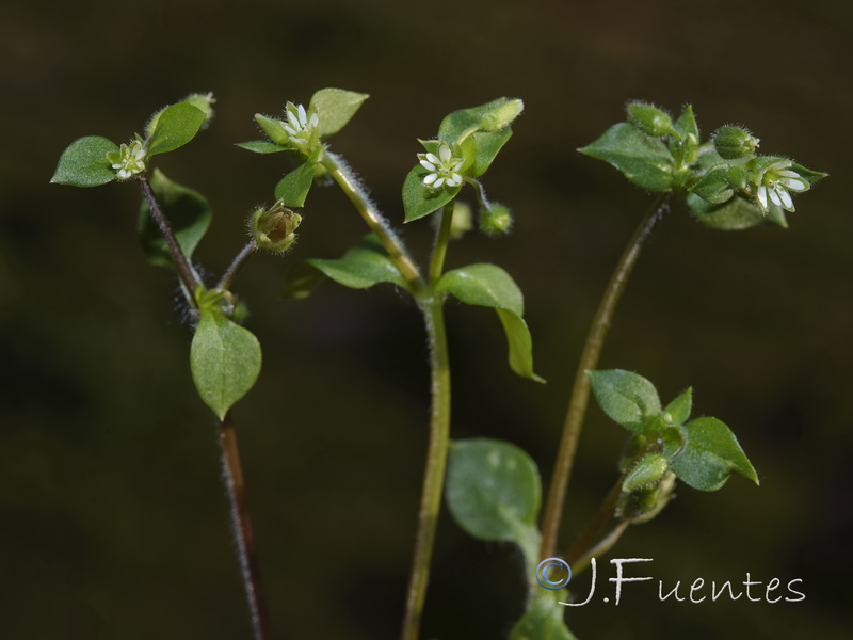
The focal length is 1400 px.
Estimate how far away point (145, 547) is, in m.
0.192
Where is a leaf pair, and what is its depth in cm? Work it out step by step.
Pixel: (671, 433)
Endpoints: (588, 373), (756, 482)
Size in pixels = sqrt((756 - 588)^2 + (482 - 373)^2) = 200 px
True size: about 1.8 cm
Distance from the camera = focal length * true size / size in pixels = 1400 * 1.8 / 200 = 12.6 cm
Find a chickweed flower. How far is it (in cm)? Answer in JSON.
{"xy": [777, 185], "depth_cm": 12.2}
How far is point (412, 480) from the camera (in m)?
0.198
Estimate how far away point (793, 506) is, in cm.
19.1
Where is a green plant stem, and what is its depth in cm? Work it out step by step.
Pixel: (581, 373)
Endpoints: (540, 553), (661, 194)
Size in pixels = sqrt((661 - 540)^2 + (553 - 194)^2) = 379 px
True size: about 3.7 cm
Distance from the camera = focal length * true size / size in pixels = 1400 * 3.7 / 379 = 13.7 cm
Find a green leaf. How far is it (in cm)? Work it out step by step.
Pixel: (349, 269)
Endpoints: (287, 281), (392, 261)
Size in pixels = sqrt((392 - 287)^2 + (281 - 261)^2) = 107 px
True size: about 1.0 cm
Distance from the camera = focal length * true size / size in pixels = 1400 * 1.0 / 107 = 13.1 cm
